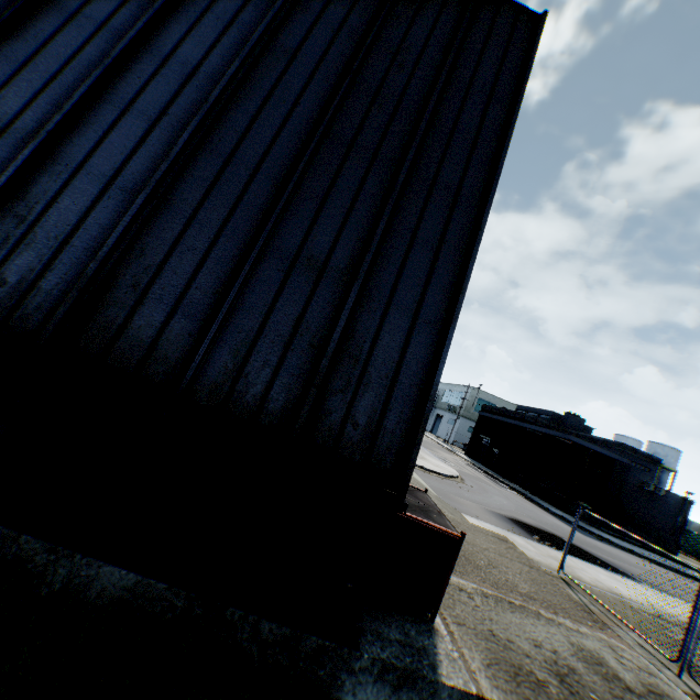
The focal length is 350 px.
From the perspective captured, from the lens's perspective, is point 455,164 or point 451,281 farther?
point 455,164

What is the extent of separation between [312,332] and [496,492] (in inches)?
1008

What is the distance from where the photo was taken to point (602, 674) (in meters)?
5.23

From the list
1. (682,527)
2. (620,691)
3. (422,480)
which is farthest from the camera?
(682,527)

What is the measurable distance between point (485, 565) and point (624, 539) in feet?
91.5

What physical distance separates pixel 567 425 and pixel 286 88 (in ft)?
139

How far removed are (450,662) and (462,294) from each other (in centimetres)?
452

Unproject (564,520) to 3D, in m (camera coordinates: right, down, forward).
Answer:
(15.26, 12.11, 25.18)

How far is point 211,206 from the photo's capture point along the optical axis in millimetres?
4726

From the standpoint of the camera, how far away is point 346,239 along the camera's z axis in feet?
16.3

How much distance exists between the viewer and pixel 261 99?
5325 mm

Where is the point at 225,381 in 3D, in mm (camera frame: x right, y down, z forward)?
(-1484, 369, 4181)

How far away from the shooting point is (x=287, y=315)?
4537mm

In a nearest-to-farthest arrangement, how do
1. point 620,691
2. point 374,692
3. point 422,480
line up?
point 374,692, point 620,691, point 422,480

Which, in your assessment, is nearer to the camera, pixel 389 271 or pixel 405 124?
pixel 389 271

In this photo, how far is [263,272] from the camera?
15.2 feet

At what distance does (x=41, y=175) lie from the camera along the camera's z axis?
4.40m

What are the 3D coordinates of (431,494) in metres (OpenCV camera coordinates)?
(3.04, 5.36, 13.10)

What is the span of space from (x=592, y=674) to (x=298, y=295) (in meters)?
6.86

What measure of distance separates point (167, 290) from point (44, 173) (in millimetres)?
2177

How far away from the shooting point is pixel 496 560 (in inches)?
327

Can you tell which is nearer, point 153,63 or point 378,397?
point 378,397

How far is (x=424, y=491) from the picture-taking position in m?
6.69
